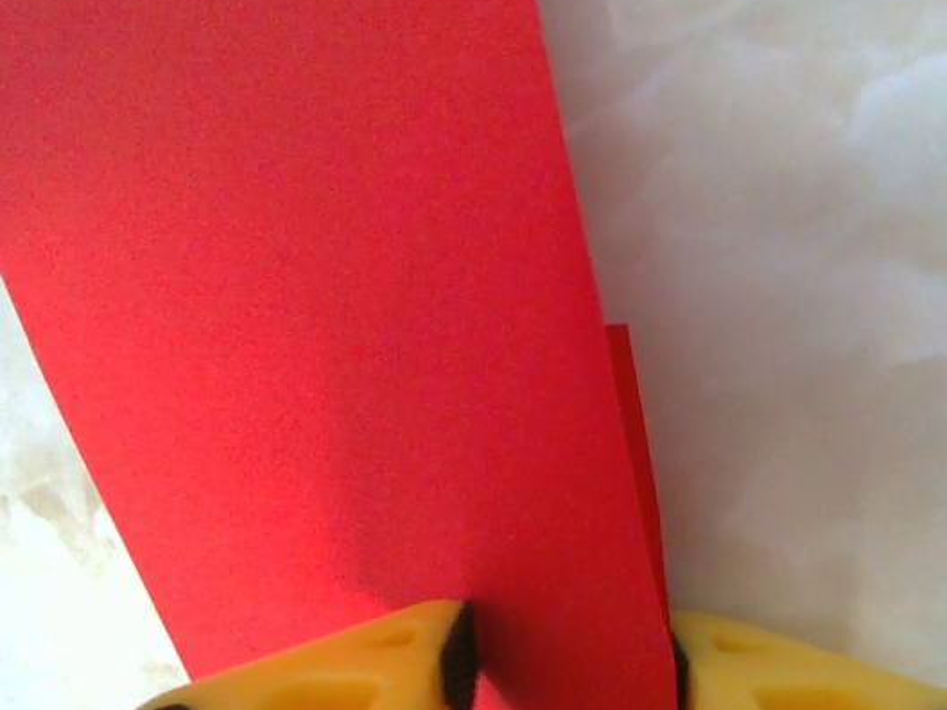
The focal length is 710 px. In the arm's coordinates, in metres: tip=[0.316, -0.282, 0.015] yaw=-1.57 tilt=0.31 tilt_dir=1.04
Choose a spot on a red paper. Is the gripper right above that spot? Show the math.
Red paper: at (296, 266)
Going straight down, the gripper lands at: (568, 638)
Offset right in the image ≈ -0.034 m
Offset up in the image ≈ 0.048 m
Image right, in the arm's axes = (cos(yaw), sin(yaw)) = (cos(-1.57), sin(-1.57)) = (0.001, -1.000)
Image up, in the arm's axes = (-sin(yaw), cos(yaw)) = (1.000, 0.001)
Move = offset right × image right + offset up × image up = -0.034 × (0.001, -1.000) + 0.048 × (1.000, 0.001) = (0.048, 0.034) m
New position = tip + move = (0.316, -0.282) + (0.048, 0.034) = (0.364, -0.248) m
Distance to move = √(0.048² + 0.034²) = 0.059 m
Lined up (within 0.02 m)? 0.059 ≥ 0.02, so no
